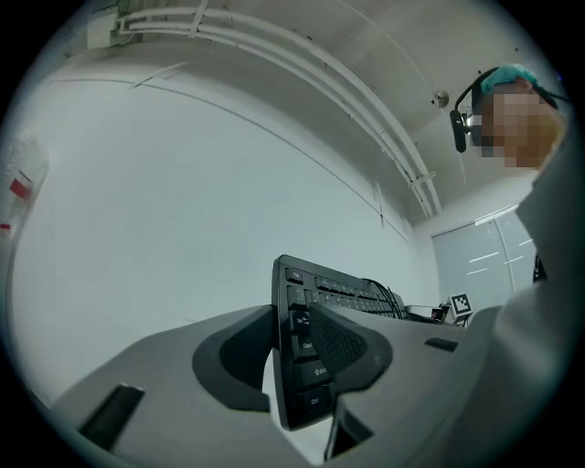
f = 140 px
Estimate the real-world distance between pixel x=409, y=279 and the bare white wall located at x=183, y=201. In cm, please. Format: JSON
Answer: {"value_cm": 220.1}
how much deeper in the frame is pixel x=409, y=279 than pixel x=185, y=154
In cm, please. Format: JSON
Answer: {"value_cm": 86.3}
Give the depth of the bare white wall located at x=183, y=201 relative to the camera. In cm, please. Format: JSON
Answer: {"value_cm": 46.2}
Pixel x=219, y=229 — depth? In cm, please. Format: JSON
Answer: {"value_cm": 51.1}
what depth is pixel x=385, y=219 at
In cm, please. Format: JSON
Answer: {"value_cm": 139.1}
Depth check: is pixel x=214, y=192 in front of pixel x=227, y=289 from the camera's point of view? Format: JSON
Answer: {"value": false}
